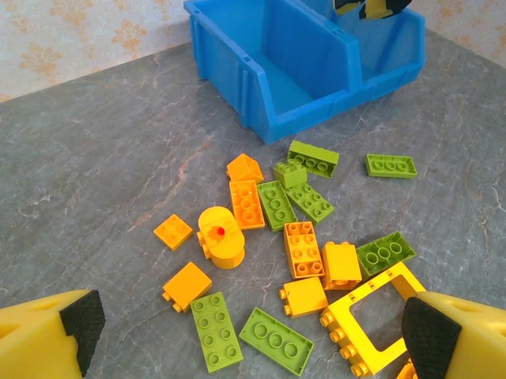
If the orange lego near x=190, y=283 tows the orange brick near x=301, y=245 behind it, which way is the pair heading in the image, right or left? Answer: Left
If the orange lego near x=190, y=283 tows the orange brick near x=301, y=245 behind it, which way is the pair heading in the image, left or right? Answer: Left
